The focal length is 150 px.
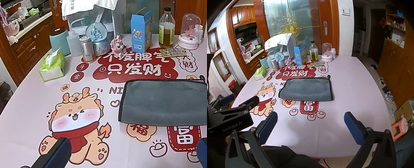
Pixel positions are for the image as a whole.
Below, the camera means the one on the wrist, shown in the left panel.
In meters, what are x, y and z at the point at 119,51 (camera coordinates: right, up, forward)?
(0.067, 0.144, 0.655)

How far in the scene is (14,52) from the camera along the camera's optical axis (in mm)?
1364

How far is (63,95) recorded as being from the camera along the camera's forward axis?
1.760ft

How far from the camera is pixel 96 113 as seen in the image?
0.443m

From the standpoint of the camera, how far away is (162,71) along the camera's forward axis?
0.532 m

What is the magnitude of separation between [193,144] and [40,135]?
438 mm

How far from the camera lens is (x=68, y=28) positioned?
0.776 metres

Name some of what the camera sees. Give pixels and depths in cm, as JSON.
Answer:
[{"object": "grey towel", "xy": [170, 102], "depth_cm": 40.3}, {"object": "green tissue pack", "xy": [52, 66], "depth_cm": 59.7}, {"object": "oil bottle", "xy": [167, 29], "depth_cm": 59.0}, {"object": "white appliance", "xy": [94, 11], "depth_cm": 66.8}, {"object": "blue carton", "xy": [141, 31], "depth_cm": 58.6}]

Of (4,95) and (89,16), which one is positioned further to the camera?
(4,95)

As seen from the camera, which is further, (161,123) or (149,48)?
(149,48)

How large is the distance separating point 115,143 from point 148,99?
165 millimetres

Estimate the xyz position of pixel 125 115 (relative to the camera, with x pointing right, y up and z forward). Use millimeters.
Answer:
(57, -82, 380)

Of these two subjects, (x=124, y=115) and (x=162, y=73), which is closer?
(x=124, y=115)

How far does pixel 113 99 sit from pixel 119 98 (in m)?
0.020

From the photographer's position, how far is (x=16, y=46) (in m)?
1.382

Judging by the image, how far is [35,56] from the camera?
1683 mm

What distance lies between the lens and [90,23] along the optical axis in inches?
27.84

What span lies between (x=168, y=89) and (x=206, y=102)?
131mm
